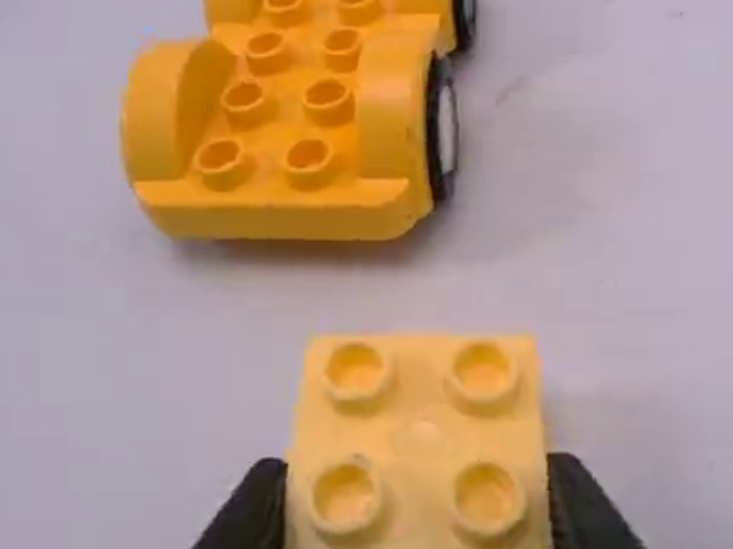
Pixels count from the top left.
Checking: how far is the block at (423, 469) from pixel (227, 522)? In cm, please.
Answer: 2.7 centimetres.
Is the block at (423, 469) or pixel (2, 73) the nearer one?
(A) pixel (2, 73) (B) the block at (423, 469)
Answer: (B)
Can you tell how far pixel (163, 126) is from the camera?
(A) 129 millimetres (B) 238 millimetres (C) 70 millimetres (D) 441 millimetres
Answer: (A)
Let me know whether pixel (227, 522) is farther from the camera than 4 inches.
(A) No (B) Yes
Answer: (A)
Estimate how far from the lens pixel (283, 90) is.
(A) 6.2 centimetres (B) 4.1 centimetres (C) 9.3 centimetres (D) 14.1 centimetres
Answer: (D)
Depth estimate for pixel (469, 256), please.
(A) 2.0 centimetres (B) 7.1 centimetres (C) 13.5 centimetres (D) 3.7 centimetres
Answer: (C)
